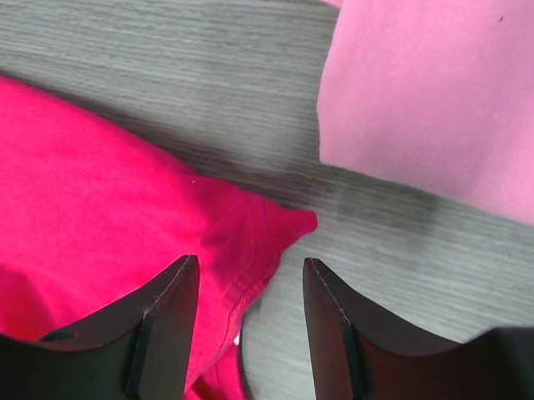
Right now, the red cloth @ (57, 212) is 133 mm from the gripper tips.
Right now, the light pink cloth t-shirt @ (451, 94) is 86 mm from the gripper tips.
